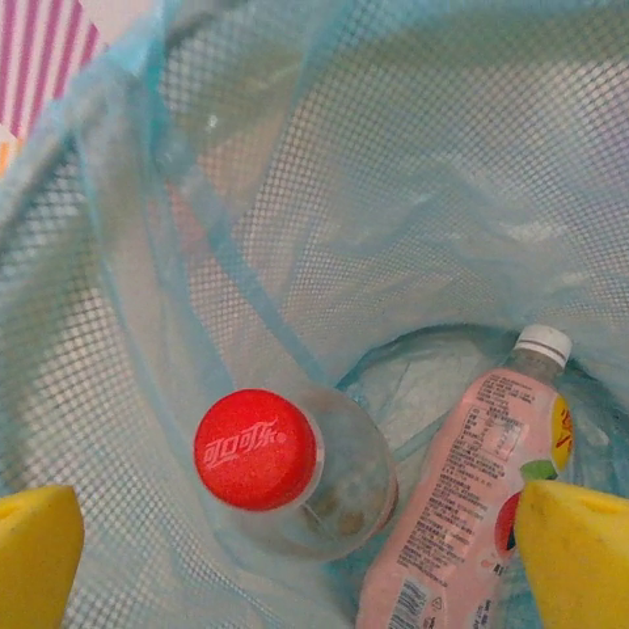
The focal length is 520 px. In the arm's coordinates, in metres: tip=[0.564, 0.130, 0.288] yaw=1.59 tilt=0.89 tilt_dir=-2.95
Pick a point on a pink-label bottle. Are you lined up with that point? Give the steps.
Pink-label bottle: at (465, 492)
Where the gripper would land if lowered straight down: (382, 530)
Error right in the image: about 0.048 m
Error up in the image: about 0.018 m
Image right, in the arm's axes = (cos(yaw), sin(yaw)) = (cos(1.59), sin(1.59)) = (-0.019, 1.000)
Image up, in the arm's axes = (-sin(yaw), cos(yaw)) = (-1.000, -0.019)
Move = error right * image right + error up * image up = 0.048 * (-0.019, 1.000) + 0.018 * (-1.000, -0.019) = (-0.019, 0.048) m
Goal = tip + move = (0.564, 0.130) + (-0.019, 0.048) = (0.545, 0.178) m
Distance to move = sqrt((-0.019)^2 + 0.048^2) = 0.052 m
Lined up (within 0.02 m)? 0.052 >= 0.02, so no
